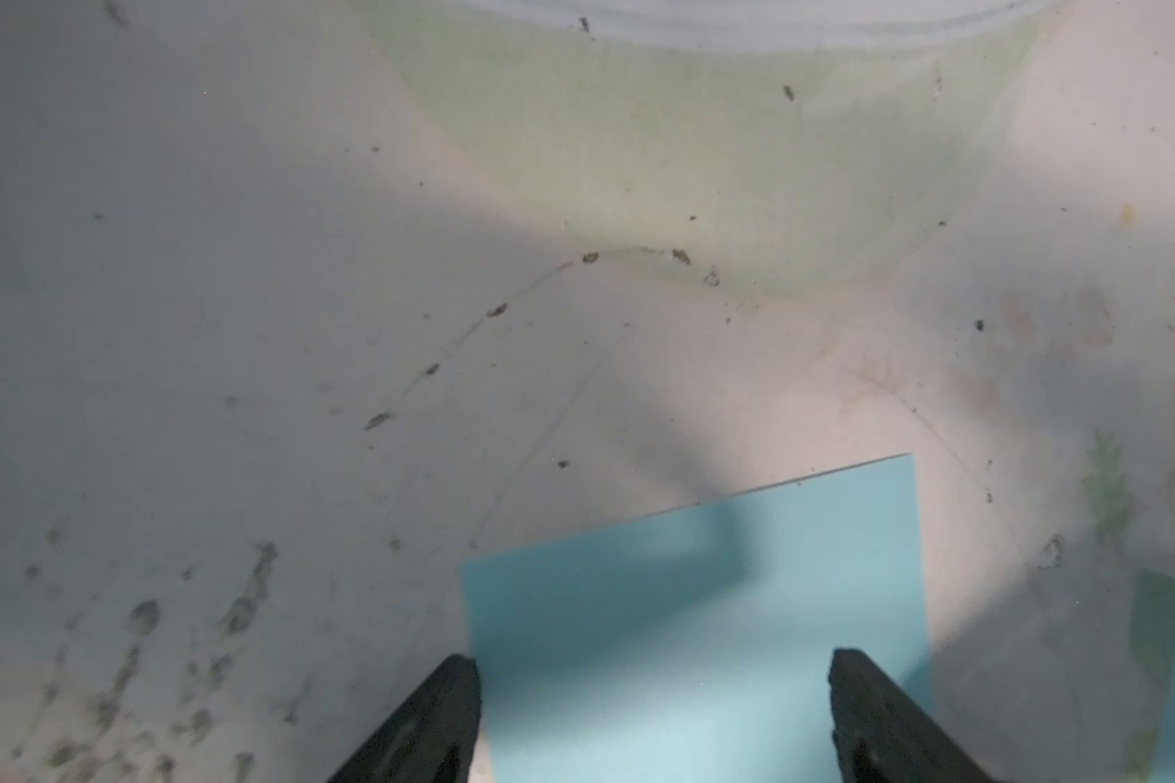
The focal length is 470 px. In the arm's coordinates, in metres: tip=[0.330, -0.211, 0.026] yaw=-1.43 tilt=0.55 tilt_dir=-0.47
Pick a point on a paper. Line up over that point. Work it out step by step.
Paper: pixel (657, 632)
Going straight down, the gripper lands at: (635, 627)
Offset right in the picture ≈ 0.005 m
Offset up in the picture ≈ -0.002 m
Picture right, in the arm's axes = (cos(yaw), sin(yaw)) = (cos(-1.43), sin(-1.43)) = (0.140, -0.990)
Picture up, in the arm's axes = (-sin(yaw), cos(yaw)) = (0.990, 0.140)
Move = offset right × picture right + offset up × picture up = 0.005 × (0.140, -0.990) + (-0.002) × (0.990, 0.140) = (-0.001, -0.005) m
Goal = tip + move = (0.330, -0.211) + (-0.001, -0.005) = (0.329, -0.216) m
Distance to move = √((-0.001)² + (-0.005)²) = 0.005 m
Lined up before moving (within 0.02 m)? 0.005 < 0.02, so yes
